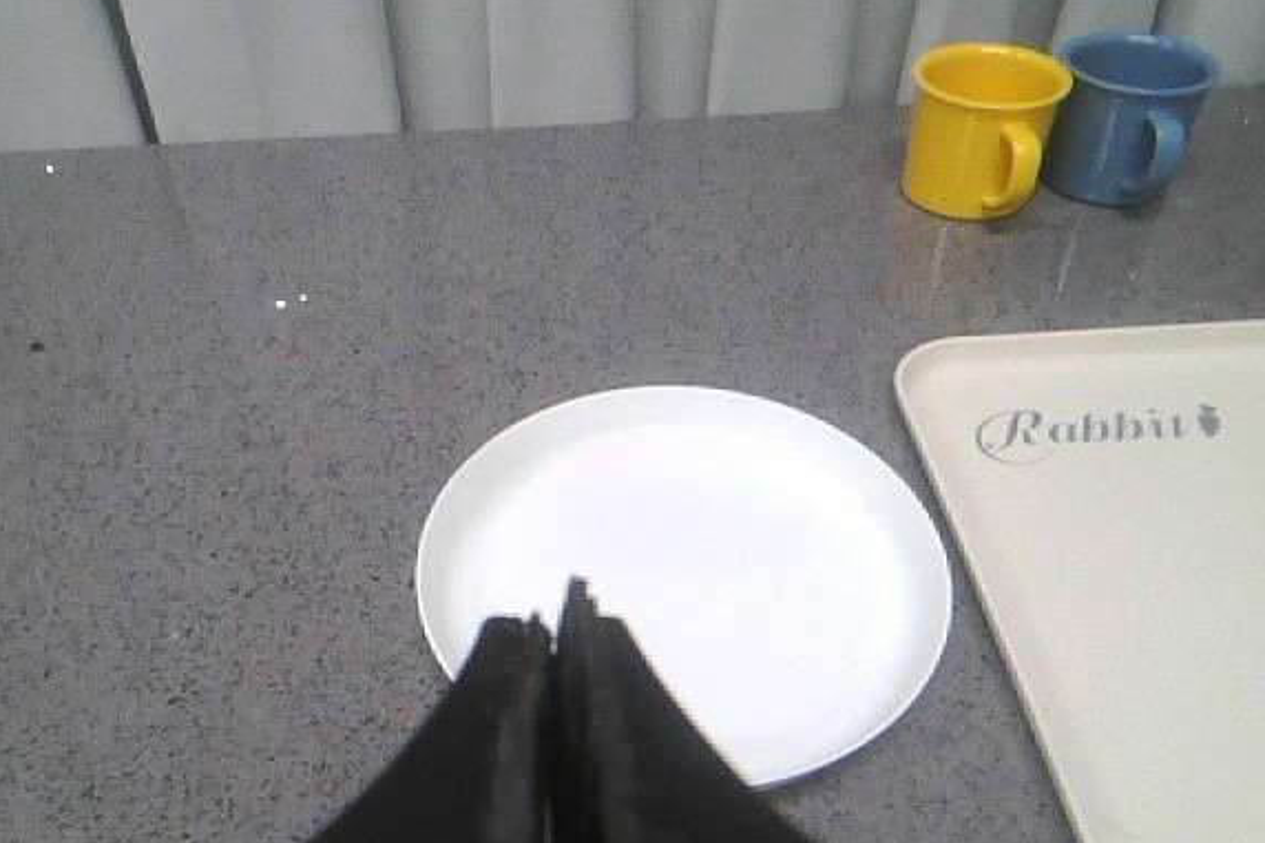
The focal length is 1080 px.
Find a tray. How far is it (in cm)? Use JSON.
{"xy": [1095, 456], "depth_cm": 43.1}
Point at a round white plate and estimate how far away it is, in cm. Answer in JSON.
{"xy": [761, 552], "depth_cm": 40.8}
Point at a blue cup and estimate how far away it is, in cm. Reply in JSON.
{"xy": [1128, 109], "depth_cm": 53.8}
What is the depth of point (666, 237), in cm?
57.8
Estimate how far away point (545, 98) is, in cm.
67.0
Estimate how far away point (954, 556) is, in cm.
40.3
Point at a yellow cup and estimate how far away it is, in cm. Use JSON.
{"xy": [987, 98], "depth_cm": 57.4}
